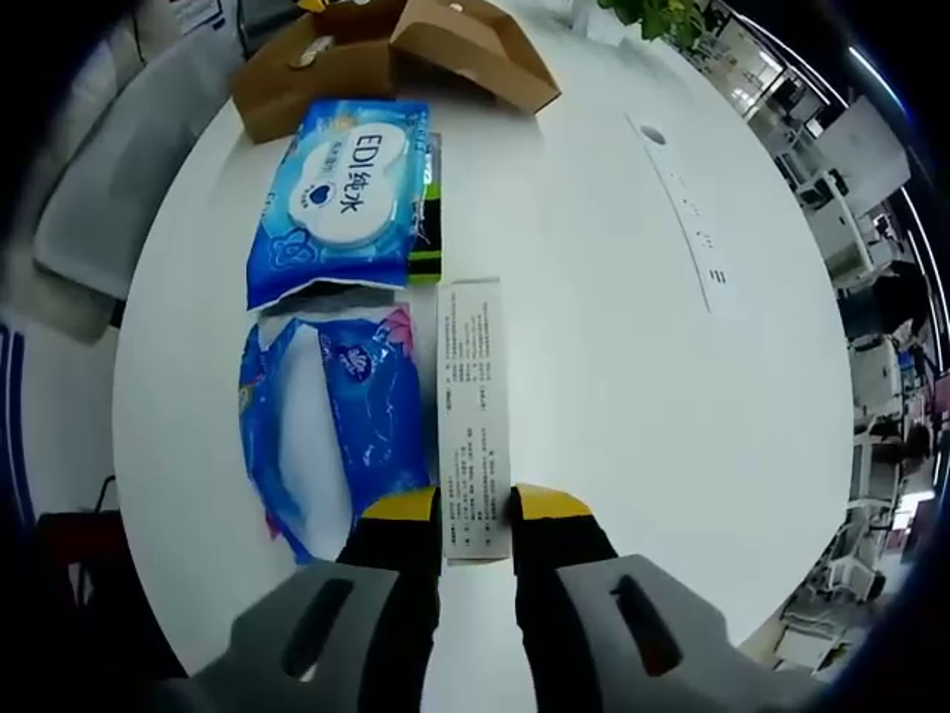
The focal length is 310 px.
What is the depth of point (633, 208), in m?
0.241
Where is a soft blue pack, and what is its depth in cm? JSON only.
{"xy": [321, 432], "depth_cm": 11.2}
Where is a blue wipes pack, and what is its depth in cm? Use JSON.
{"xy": [345, 195], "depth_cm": 16.3}
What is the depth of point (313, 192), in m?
0.162
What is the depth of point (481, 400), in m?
0.122
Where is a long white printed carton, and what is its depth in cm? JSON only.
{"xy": [472, 401], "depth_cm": 12.2}
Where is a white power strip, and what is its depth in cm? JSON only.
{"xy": [686, 223], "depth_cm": 25.1}
